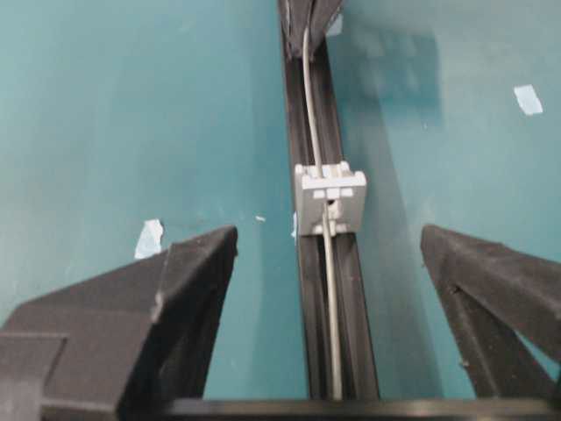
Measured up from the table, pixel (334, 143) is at 3.7 cm.
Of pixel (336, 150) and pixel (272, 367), pixel (336, 150) is higher.
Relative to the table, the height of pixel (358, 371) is 3.7 cm.
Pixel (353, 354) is 3.7 cm above the table.
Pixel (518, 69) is 0.0 cm above the table.
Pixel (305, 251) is 3.7 cm above the table.
